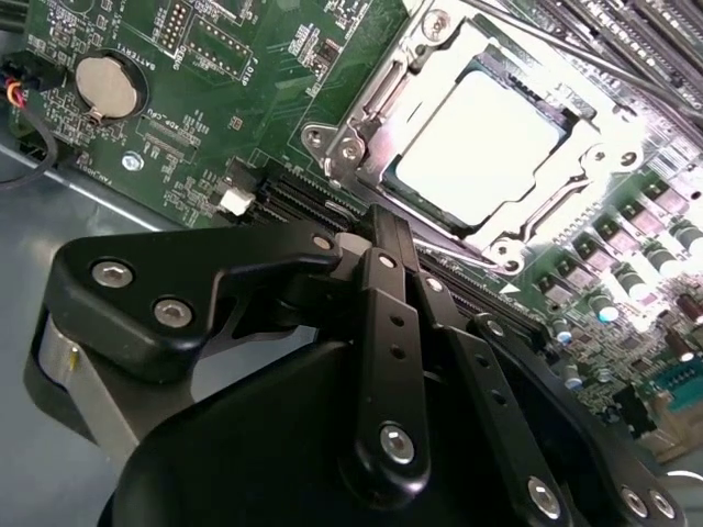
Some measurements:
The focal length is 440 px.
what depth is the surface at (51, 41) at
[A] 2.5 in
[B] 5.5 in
[B]
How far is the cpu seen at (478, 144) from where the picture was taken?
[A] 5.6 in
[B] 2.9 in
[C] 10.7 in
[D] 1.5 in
[A]
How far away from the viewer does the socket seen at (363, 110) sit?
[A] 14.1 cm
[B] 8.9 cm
[A]
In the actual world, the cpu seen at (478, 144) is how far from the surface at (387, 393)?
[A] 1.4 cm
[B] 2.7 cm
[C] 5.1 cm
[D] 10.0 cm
[D]
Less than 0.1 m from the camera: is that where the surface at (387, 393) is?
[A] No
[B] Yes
[B]
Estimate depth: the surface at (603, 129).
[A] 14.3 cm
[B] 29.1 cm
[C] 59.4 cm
[A]
